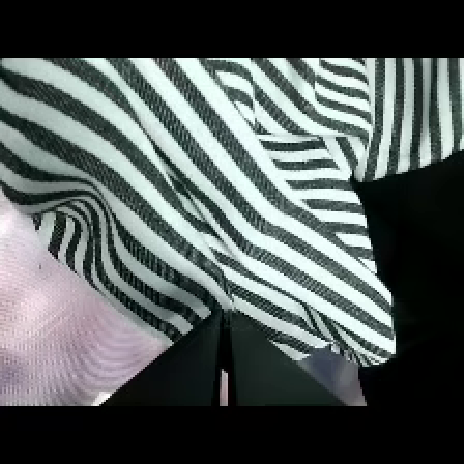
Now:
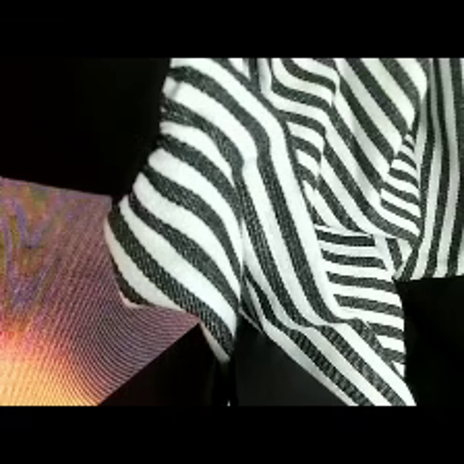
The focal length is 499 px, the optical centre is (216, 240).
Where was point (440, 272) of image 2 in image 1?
[403, 167]
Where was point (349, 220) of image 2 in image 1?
[290, 123]
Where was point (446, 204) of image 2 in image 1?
[404, 96]
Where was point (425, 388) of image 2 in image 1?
[408, 291]
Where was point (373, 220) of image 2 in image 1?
[313, 117]
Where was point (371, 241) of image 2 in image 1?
[321, 143]
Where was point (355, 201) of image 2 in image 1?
[291, 101]
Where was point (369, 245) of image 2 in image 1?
[319, 147]
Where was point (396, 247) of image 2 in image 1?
[348, 146]
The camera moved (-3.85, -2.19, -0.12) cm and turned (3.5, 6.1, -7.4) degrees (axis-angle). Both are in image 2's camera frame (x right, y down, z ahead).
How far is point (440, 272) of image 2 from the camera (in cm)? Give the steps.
Same point in image 1: (403, 167)
Lens distortion: small
Without the rotation = (403, 167) rotated by (-3.5, -6.1, 7.4) degrees = (349, 220)
Parallax in x = 349 - 440 = -91 px
Pixels from centre = 349 - 216 = 133 px
Depth = (focal length · move right - pixels from centre · move ahead) / parallax = (499 · (-3.85) - 133 · (-0.12)) / (-91) = (-1921.15 - (-15.96)) / (-91) = -1905.19 / (-91) = 20.9 cm
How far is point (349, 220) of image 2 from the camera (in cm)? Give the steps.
Same point in image 1: (290, 123)
Lens distortion: small
Without the rotation = (290, 123) rotated by (-3.5, -6.1, 7.4) degrees = (248, 163)
Parallax in x = 248 - 349 = -101 px
Pixels from centre = 248 - 216 = 32 px
Depth = (focal length · move right - pixels from centre · move ahead) / parallax = (499 · (-3.85) - 32 · (-0.12)) / (-101) = (-1921.15 - (-3.84)) / (-101) = -1917.31 / (-101) = 19.0 cm
